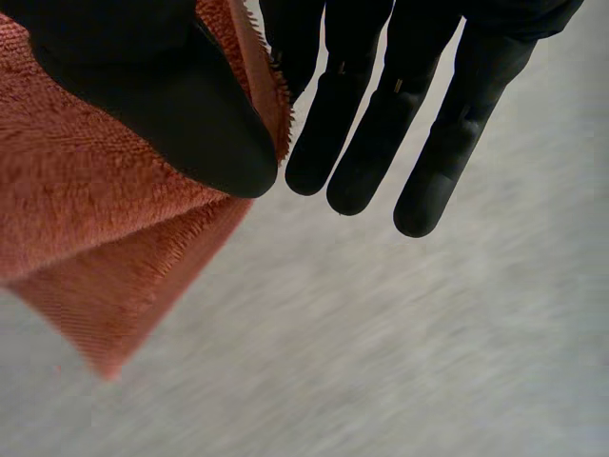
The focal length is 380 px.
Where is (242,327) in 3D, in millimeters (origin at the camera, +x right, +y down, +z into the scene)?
(-87, 151, 554)

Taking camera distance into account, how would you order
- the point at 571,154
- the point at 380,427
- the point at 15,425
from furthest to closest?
the point at 571,154 → the point at 380,427 → the point at 15,425

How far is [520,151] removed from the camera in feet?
2.488

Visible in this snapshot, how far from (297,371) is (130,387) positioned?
0.238 m

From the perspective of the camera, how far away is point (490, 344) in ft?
2.370

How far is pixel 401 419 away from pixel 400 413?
0.010 m

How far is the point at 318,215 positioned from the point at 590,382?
0.742 metres

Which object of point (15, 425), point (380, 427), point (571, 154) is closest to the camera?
point (15, 425)

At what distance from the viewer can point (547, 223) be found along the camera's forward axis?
0.785m

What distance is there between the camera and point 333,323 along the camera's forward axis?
607 millimetres

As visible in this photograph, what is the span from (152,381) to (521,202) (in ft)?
2.448

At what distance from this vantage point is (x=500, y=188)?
740 millimetres

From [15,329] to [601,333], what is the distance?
1.101 m

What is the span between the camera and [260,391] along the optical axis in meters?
0.561

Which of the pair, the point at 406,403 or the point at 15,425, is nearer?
the point at 15,425

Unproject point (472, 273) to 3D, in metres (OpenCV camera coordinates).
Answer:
(0.325, 0.092, 0.710)

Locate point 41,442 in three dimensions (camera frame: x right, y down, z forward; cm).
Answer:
(-32.2, 26.9, 46.1)

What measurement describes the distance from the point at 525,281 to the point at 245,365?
0.584 m

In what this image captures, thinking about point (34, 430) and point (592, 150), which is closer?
point (34, 430)

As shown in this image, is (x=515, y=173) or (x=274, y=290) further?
(x=515, y=173)

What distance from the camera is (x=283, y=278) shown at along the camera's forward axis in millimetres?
579

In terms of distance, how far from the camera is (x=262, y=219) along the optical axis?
57.0 cm

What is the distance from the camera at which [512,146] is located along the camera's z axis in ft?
2.463
